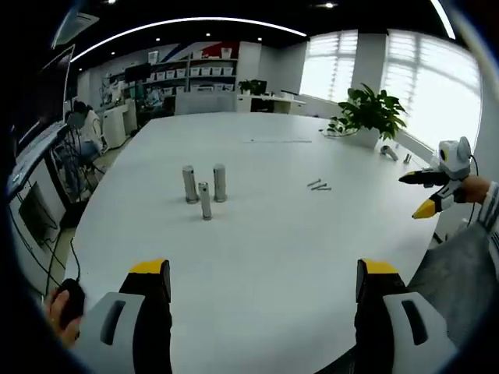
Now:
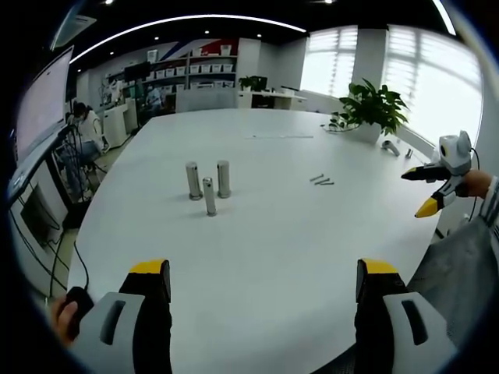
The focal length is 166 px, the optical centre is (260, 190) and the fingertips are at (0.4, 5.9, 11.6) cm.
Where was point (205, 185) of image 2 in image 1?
[201, 189]
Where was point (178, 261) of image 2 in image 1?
[175, 261]
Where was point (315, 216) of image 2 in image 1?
[311, 221]
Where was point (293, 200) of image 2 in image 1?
[290, 205]
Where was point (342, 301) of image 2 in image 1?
[342, 305]
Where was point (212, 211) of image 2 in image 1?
[208, 215]
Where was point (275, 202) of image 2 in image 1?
[272, 206]
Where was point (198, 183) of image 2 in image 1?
[194, 187]
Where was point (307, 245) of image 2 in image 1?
[303, 249]
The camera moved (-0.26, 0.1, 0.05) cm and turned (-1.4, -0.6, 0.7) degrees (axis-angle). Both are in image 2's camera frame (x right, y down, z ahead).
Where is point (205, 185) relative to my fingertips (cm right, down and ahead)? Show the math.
Same point in image 1: (201, 189)
Lens distortion: small
Corrected for the turn = (201, 189) rotated by (1.4, 0.6, -0.7) degrees = (203, 186)
Shift in x = 203 − 205 = -2 px, too small to triangulate
Depth ≈ 21.6 cm
Right of the camera ≈ -7.4 cm
Down from the camera ≈ -0.8 cm
Offset = (right, down, depth) − fingertips = (-7.4, -0.8, 21.6) − (0.4, 5.9, 11.6) = (-7.8, -6.7, 10.0) cm
Would closing now pinch that exact spot? no
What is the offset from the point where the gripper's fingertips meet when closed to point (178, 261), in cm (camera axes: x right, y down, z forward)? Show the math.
Same point in image 1: (175, 261)
Lens distortion: too large to triangulate
Depth ≈ 18.0 cm
Right of the camera ≈ -10.5 cm
Down from the camera ≈ 9.1 cm
Offset = (right, down, depth) − fingertips = (-10.5, 9.1, 18.0) − (0.4, 5.9, 11.6) = (-10.9, 3.2, 6.4) cm
Would closing now pinch that exact spot? no
